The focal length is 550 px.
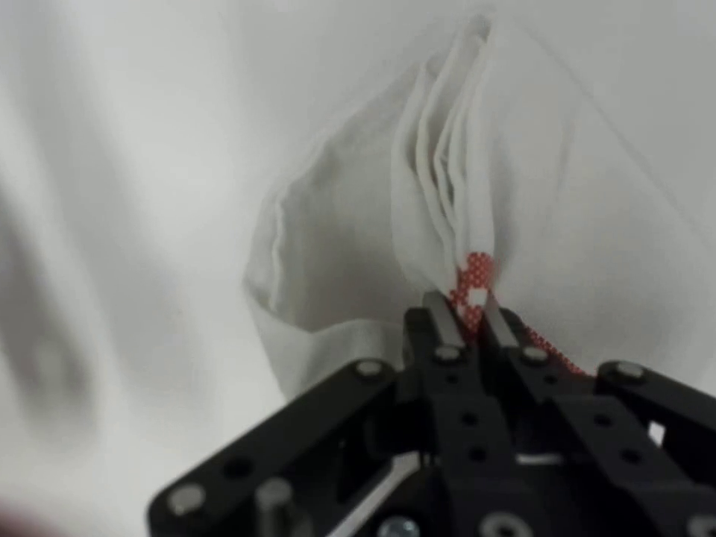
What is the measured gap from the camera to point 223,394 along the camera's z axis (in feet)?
0.806

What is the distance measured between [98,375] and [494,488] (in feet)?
0.671

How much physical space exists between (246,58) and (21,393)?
0.568 ft

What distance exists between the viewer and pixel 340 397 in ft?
0.362

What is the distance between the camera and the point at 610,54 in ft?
0.596

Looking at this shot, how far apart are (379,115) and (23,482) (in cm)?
23.4

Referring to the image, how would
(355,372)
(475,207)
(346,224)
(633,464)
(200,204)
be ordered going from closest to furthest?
(633,464) → (355,372) → (475,207) → (346,224) → (200,204)

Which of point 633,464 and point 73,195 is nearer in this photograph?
point 633,464

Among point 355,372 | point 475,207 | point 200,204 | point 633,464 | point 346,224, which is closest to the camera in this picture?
point 633,464

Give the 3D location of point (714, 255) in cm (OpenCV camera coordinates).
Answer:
(13.1, -0.5, 20.1)

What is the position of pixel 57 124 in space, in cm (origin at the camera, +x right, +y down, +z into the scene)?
(-10.5, -5.0, 19.1)

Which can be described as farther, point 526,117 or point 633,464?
point 526,117

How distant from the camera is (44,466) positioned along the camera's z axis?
0.253 metres

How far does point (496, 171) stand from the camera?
0.565 ft

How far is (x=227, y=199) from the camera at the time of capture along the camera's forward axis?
0.677 ft

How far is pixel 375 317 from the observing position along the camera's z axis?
192 mm

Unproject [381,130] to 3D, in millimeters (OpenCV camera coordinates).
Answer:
(8, -46, 180)

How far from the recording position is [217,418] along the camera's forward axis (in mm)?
251

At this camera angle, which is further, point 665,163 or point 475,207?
point 665,163

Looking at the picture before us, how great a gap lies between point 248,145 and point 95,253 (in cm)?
7.5

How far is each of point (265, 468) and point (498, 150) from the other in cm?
12.2

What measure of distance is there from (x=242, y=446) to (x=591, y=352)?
14.7 centimetres

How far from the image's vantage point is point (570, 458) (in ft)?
0.321
